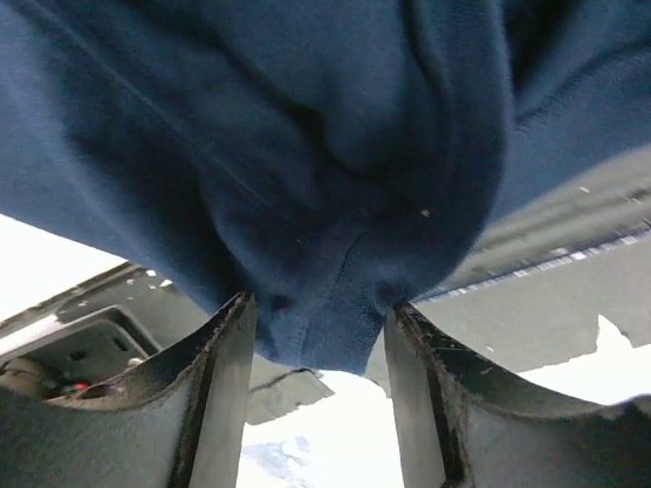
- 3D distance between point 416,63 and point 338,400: 17.7 cm
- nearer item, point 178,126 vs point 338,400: point 178,126
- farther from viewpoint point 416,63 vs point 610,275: point 610,275
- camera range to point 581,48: 12.6 cm
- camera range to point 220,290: 15.0 cm
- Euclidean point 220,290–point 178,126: 5.3 cm
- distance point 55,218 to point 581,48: 16.4 cm
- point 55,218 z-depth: 14.4 cm
